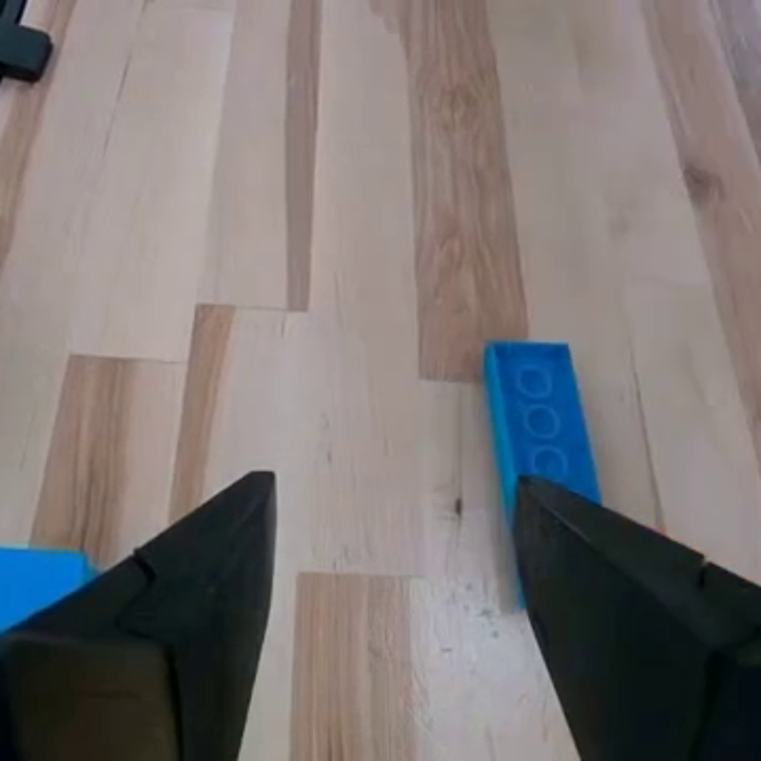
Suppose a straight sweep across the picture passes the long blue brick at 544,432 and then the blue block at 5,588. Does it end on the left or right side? Left.
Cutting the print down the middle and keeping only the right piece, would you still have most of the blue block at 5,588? No.
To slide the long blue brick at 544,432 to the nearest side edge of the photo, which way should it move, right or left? Right.
